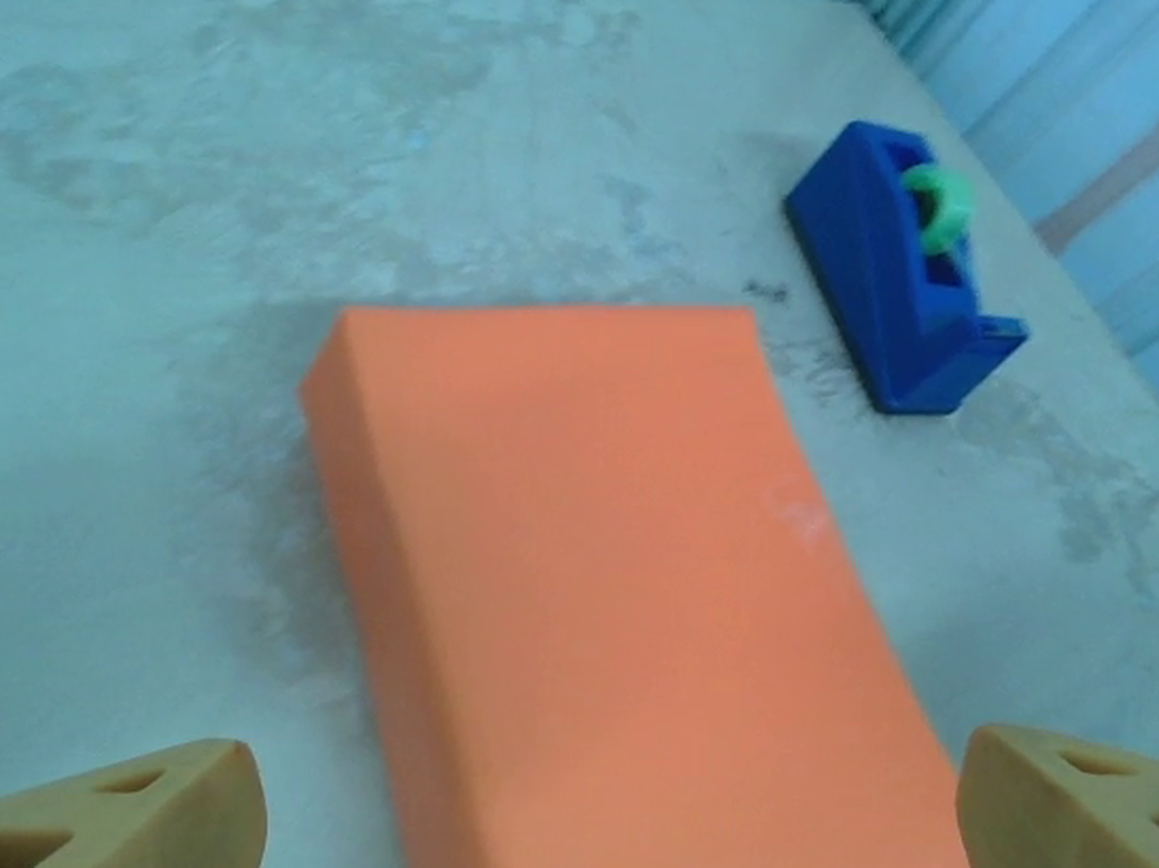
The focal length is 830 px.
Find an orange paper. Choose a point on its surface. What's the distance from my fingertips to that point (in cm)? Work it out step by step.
Where the fingertips would meet: pixel (603, 767), depth ≈ 9.4 cm
Orange paper: pixel (669, 767), depth ≈ 20.9 cm
Forward = object depth - fingertip depth = 20.9 - 9.4 = 11.5 cm
Right of the fingertips ≈ 1.8 cm
Down from the fingertips ≈ 4.2 cm
Distance = √(forward² + right² + down²) = √(11.5² + 1.8² + 4.2²) = 12.4 cm
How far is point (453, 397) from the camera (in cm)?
23.6
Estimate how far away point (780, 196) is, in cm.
50.2
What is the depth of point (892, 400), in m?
0.43
